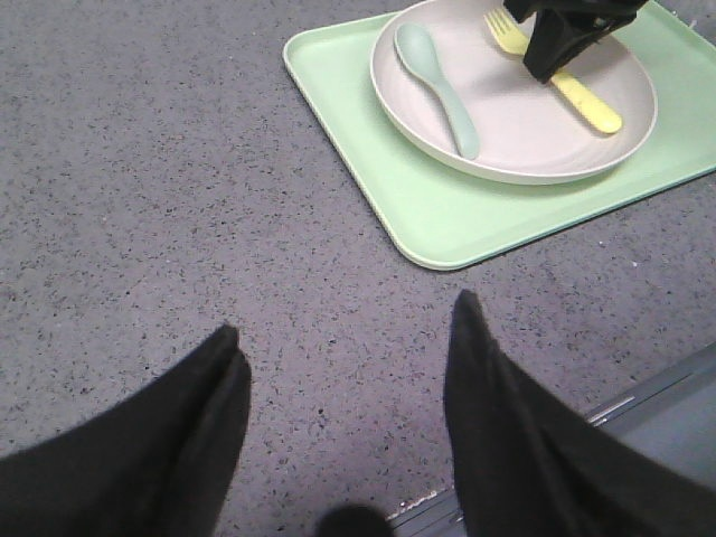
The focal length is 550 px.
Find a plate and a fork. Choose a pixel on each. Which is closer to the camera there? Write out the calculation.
Plate: at (535, 142), depth ≈ 42.7 cm
Fork: at (512, 41), depth ≈ 49.3 cm
Comparison: 42.7 < 49.3
Closer: plate
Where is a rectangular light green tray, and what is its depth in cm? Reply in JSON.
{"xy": [449, 218], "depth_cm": 38.0}
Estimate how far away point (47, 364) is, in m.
0.30
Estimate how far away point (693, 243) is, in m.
0.38
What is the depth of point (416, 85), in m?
0.45
